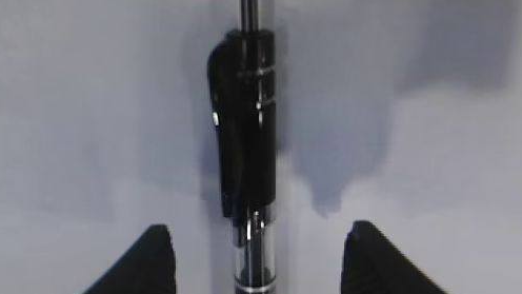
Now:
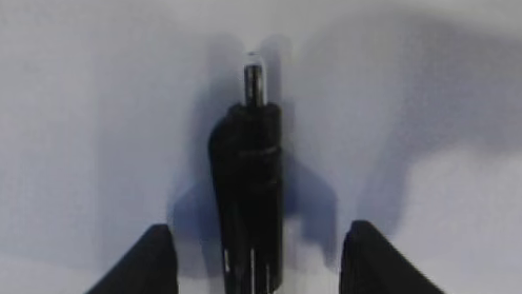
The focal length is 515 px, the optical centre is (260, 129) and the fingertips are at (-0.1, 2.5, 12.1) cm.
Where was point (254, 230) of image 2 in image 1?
[249, 147]
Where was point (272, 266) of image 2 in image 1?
[265, 181]
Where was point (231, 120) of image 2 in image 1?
[228, 43]
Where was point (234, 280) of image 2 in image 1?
[230, 200]
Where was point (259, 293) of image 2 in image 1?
[253, 207]
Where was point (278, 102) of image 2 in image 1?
[271, 27]
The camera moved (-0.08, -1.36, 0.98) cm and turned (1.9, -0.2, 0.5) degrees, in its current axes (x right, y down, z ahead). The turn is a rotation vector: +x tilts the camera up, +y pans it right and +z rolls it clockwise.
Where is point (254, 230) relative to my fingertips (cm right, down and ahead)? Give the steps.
Match in image 1: (249, 147)
Lens distortion: small
Corrected for the turn = (249, 147) rotated by (-1.9, 0.2, -0.5) degrees = (251, 164)
Shift in y = 164 - 230 = -66 px
Pixels from centre = 164 - 129 = 35 px
Depth = (focal length · move down - pixels from centre · move ahead) / shift = (515 · (-1.36) - 35 · 0.98) / (-66) = (-700.4 - 34.3) / (-66) = -734.7 / (-66) = 11.1 cm
Right of the camera = (x - centre x) · depth / focal length = (254 - 260) · 11.1 / 515 = -0.1 cm
Down from the camera = (y - centre y) · depth / focal length = (230 - 129) · 11.1 / 515 = 2.2 cm
From the fingertips = (right, down, depth) - fingertips = (-0.1, 2.2, 11.1) - (-0.1, 2.5, 12.1) = (0.0, -0.3, -1.0) cm
If I closed now, would that point be between the fingertips? yes
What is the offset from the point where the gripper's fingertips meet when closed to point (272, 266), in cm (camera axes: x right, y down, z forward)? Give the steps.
Match in image 1: (265, 181)
Lens distortion: small
Corrected for the turn = (265, 181) rotated by (-1.9, 0.2, -0.5) degrees = (267, 198)
Shift in y = 198 - 266 = -68 px
Pixels from centre = 198 - 129 = 69 px
Depth = (focal length · move down - pixels from centre · move ahead) / shift = (515 · (-1.36) - 69 · 0.98) / (-68) = (-700.4 - 67.62) / (-68) = -768.02 / (-68) = 11.3 cm
Right of the camera = (x - centre x) · depth / focal length = (272 - 260) · 11.3 / 515 = 0.3 cm
Down from the camera = (y - centre y) · depth / focal length = (266 - 129) · 11.3 / 515 = 3.0 cm
From the fingertips = (right, down, depth) - fingertips = (0.3, 3.0, 11.3) - (-0.1, 2.5, 12.1) = (0.4, 0.5, -0.8) cm
If I closed now, would that point be between the fingertips? yes
